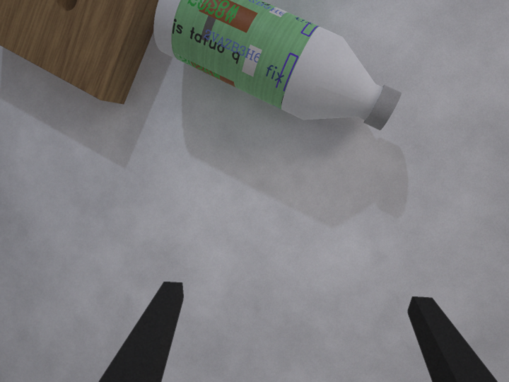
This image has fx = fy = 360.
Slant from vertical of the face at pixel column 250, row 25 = 74°
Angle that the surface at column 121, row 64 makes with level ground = 90°
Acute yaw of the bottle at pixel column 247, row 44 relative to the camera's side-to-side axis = 26°
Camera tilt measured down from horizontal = 76°
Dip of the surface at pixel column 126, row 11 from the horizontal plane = 0°
